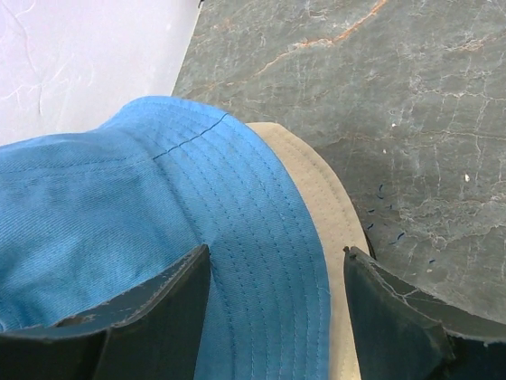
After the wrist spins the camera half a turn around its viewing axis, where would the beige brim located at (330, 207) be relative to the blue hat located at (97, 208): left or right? Left.
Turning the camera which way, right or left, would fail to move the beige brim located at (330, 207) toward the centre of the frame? Left.
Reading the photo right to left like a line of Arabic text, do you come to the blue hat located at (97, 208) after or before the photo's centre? After.
